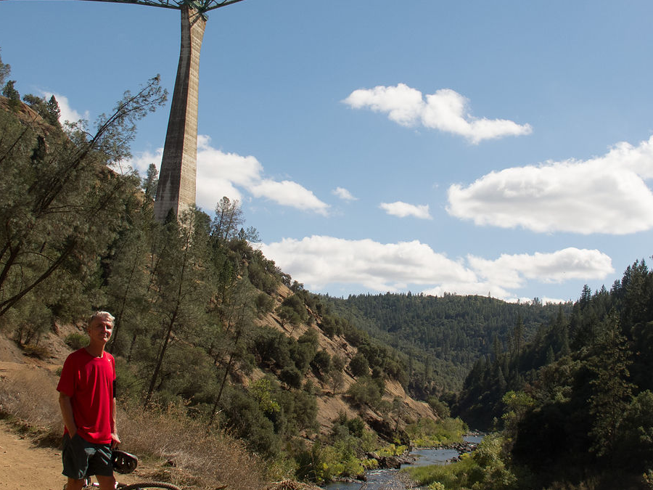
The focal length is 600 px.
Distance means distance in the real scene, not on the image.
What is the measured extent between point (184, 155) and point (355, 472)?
1291 inches

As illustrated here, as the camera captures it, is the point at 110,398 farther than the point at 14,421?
No

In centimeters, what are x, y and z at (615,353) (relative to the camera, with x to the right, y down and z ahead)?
(2554, 953, 5128)

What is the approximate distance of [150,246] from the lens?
3485 cm

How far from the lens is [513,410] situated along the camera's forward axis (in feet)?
237

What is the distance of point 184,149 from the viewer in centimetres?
3113

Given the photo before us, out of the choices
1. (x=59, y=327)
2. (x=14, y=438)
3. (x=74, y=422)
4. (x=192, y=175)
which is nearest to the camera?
(x=74, y=422)

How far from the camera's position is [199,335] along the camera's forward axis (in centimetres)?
3264

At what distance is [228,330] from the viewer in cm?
3839

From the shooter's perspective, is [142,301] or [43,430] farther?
[142,301]

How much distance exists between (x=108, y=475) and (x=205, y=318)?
27.1 meters

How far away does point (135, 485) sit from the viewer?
22.4 feet

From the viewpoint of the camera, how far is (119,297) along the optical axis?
32.3 metres

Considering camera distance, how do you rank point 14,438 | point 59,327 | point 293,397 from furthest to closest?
point 293,397 → point 59,327 → point 14,438

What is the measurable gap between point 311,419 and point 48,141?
4708 centimetres

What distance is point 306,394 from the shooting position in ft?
212

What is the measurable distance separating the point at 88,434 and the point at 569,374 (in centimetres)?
6456

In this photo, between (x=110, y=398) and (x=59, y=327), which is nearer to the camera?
(x=110, y=398)

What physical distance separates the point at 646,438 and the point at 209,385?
32.3m

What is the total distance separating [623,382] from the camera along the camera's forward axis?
5232 centimetres

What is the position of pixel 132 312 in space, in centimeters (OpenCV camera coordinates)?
(-1024, 357, 3271)

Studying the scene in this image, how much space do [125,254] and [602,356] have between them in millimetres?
43990

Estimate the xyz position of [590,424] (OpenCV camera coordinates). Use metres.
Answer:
(23.04, 15.62, 50.97)
